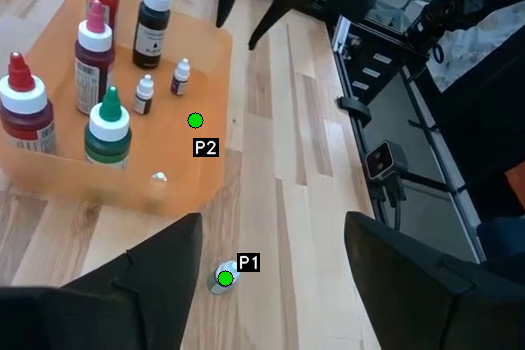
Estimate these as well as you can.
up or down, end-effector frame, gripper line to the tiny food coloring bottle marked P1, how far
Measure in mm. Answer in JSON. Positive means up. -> {"up_mm": -119}
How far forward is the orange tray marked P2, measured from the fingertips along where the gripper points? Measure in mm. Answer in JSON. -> {"value_mm": 307}
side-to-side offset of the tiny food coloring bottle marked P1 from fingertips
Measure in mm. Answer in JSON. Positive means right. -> {"right_mm": -28}
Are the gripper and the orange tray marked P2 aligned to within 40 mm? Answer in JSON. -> {"value": false}
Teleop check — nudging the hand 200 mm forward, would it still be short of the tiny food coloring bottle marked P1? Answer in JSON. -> {"value": false}
